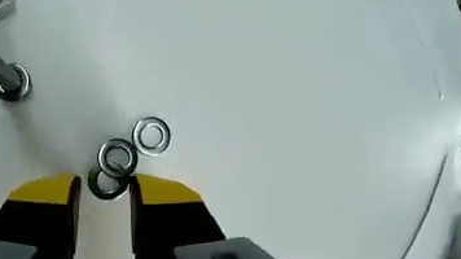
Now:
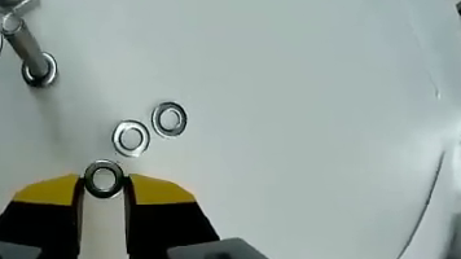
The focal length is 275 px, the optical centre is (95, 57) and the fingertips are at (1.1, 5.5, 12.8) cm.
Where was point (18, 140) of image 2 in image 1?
out of view
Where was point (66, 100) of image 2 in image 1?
[41, 112]
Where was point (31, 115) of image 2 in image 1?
[3, 130]
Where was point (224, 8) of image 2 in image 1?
[217, 9]
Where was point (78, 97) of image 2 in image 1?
[55, 108]
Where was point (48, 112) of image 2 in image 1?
[21, 126]
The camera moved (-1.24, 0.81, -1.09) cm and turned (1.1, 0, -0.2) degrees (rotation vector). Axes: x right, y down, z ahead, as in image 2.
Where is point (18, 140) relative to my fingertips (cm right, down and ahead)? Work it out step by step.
Match in image 1: out of view, so can't triangulate
Estimated depth ≈ 13.6 cm
Right of the camera ≈ -4.1 cm
Down from the camera ≈ 4.4 cm
From the fingertips = (right, down, depth) - fingertips = (-4.1, 4.4, 13.6) - (1.1, 5.5, 12.8) = (-5.2, -1.1, 0.8) cm
Would closing now pinch that exact spot? no
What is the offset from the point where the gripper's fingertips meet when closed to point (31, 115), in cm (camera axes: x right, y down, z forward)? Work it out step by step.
Match in image 1: (3, 130)
Lens distortion: too large to triangulate
Estimated depth ≈ 14.0 cm
Right of the camera ≈ -3.4 cm
Down from the camera ≈ 3.1 cm
From the fingertips = (right, down, depth) - fingertips = (-3.4, 3.1, 14.0) - (1.1, 5.5, 12.8) = (-4.5, -2.4, 1.2) cm
Would closing now pinch that exact spot? no
